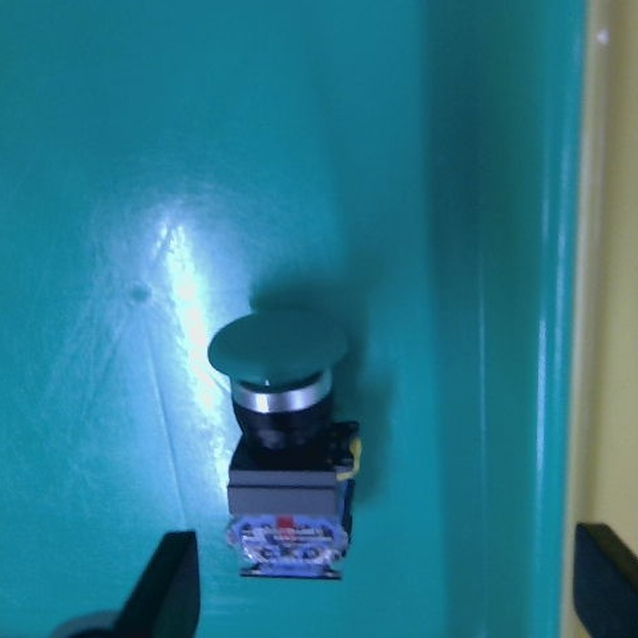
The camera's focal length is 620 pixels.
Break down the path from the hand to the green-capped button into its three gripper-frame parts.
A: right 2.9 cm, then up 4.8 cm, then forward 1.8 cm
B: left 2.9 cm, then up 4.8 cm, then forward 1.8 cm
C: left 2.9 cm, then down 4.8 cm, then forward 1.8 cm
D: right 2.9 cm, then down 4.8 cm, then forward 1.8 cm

B

